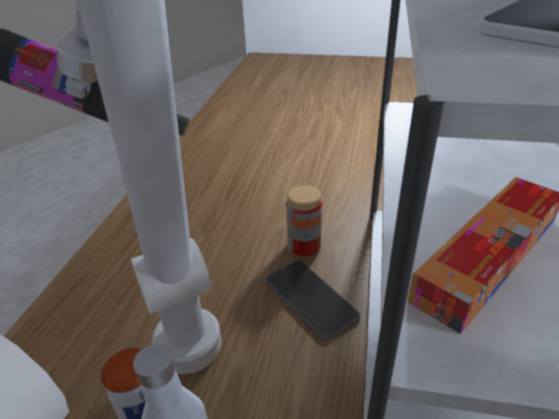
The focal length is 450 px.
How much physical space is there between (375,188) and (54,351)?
0.582 meters

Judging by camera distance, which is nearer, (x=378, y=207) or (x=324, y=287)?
(x=324, y=287)

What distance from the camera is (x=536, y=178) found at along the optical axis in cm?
53.7

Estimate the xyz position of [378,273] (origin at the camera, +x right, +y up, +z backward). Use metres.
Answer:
(0.160, -0.103, -0.725)

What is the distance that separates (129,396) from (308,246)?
394 millimetres

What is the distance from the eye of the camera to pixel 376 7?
1536 mm

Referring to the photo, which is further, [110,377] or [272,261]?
[272,261]

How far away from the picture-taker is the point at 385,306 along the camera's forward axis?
0.276 metres

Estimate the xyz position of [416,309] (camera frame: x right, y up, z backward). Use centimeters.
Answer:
(11.7, -8.5, -38.4)

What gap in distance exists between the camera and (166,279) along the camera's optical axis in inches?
20.39

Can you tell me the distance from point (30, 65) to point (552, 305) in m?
0.717

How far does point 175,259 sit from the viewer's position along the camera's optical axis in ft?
1.618

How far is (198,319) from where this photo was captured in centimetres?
59.6

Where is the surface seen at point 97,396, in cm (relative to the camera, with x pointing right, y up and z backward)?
(-23.8, -24.5, -58.9)

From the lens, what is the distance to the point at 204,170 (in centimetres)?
103.6

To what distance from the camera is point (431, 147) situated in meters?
0.206

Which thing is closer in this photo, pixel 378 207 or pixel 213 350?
pixel 213 350

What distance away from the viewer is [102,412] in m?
0.571

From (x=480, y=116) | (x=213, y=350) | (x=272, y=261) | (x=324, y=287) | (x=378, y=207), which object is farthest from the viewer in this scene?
(x=378, y=207)

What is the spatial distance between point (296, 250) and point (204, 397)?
0.290 m

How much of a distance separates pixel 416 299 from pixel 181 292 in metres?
0.280

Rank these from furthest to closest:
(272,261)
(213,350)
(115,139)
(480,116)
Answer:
(272,261) → (213,350) → (115,139) → (480,116)

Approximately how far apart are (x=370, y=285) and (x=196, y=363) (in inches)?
11.33
